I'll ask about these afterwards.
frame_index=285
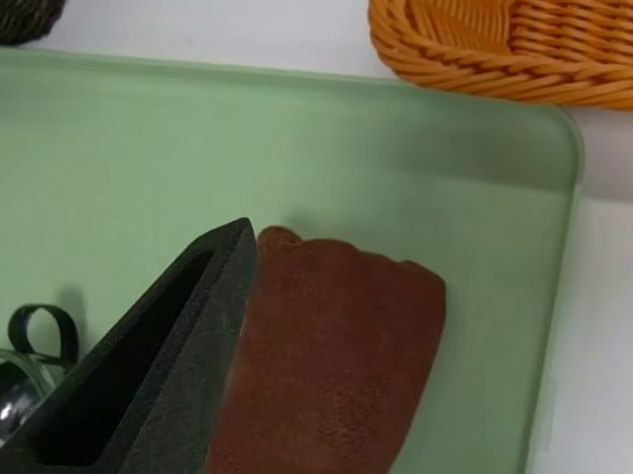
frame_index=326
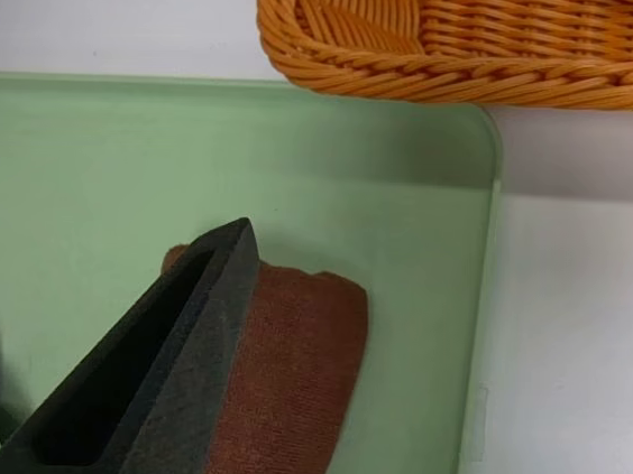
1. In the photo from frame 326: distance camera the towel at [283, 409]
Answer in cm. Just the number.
26.9
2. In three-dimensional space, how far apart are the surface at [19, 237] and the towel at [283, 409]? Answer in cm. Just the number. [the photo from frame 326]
20.0
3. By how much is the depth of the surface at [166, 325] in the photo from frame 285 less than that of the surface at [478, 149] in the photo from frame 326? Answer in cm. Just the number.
22.4
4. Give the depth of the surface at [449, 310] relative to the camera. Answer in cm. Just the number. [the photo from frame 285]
32.8
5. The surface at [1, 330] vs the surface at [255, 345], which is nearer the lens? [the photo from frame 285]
surface at [255, 345]
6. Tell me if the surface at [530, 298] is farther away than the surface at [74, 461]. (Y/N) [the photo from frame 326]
Y
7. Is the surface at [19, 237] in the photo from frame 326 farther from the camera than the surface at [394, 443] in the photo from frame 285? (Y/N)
Y
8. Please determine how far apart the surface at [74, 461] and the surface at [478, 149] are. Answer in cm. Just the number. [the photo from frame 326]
26.6
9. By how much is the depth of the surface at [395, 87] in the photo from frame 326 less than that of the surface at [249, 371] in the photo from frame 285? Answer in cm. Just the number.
4.1
